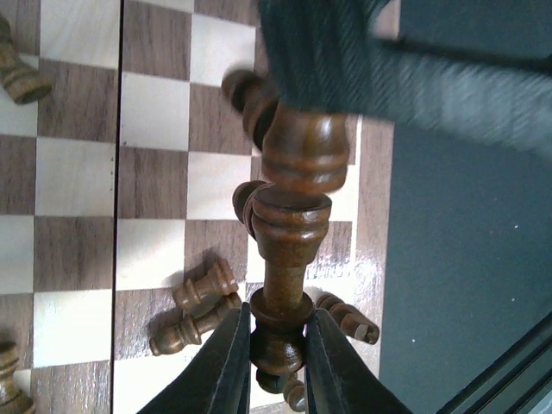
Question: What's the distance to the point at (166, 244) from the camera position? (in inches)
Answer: 5.9 in.

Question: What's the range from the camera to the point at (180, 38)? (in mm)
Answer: 148 mm.

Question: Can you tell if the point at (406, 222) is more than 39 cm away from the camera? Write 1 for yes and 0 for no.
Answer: 0

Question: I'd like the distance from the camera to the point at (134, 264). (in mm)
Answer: 145 mm.

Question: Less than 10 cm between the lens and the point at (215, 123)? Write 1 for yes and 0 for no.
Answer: 0

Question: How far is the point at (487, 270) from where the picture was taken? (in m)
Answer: 0.265 m.

